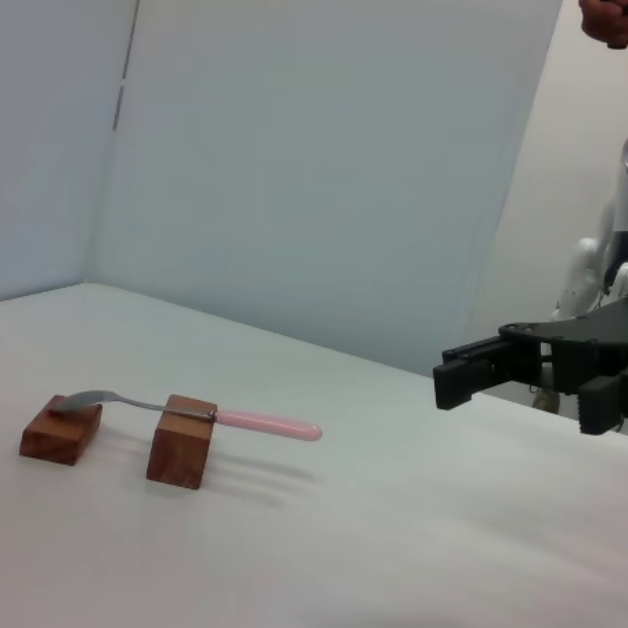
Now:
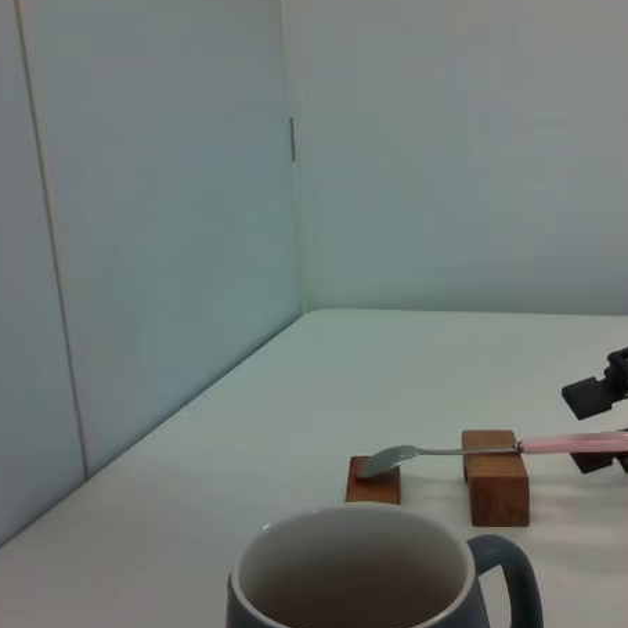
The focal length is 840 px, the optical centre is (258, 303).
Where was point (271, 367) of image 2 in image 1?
[23, 315]
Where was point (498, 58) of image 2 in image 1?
[325, 93]
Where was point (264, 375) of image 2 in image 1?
[12, 320]
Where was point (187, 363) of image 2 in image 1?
out of view
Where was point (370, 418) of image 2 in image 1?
[97, 377]
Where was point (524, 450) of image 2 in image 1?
[218, 419]
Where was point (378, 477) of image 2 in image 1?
[69, 414]
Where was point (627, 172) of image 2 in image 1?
[408, 231]
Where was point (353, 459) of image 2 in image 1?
[55, 397]
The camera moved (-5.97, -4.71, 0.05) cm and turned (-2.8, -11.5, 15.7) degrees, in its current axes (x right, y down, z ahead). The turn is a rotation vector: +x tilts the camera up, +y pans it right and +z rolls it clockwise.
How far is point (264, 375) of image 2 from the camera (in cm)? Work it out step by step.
Same point in image 1: (12, 320)
Lens distortion: small
Corrected for the turn = (12, 320) rotated by (2.8, 11.5, -15.7) degrees = (193, 320)
Parallax in x = 193 - 264 = -71 px
Pixels from centre = 193 - 258 = -65 px
Depth = (focal length * move right - pixels from centre * move ahead) / parallax = (840 * (-5.97) - (-65) * 0.05) / (-71) = (-5014.8 - (-3.25)) / (-71) = -5011.55 / (-71) = 70.6 cm
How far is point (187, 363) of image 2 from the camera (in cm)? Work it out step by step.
Same point in image 1: out of view, so can't triangulate
Depth by eye ~ 67.0 cm
